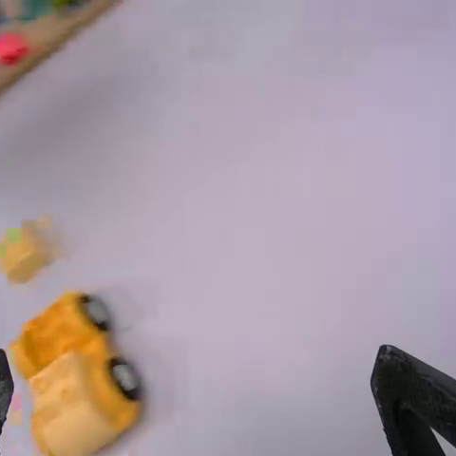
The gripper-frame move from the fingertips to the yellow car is 56 millimeters to the left, 90 millimeters down and 68 millimeters forward.
